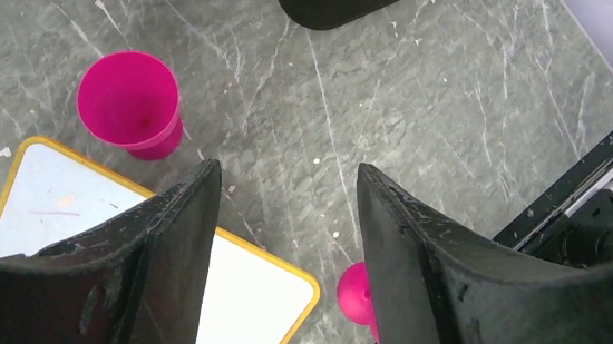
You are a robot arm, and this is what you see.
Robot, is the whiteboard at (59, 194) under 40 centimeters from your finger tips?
yes
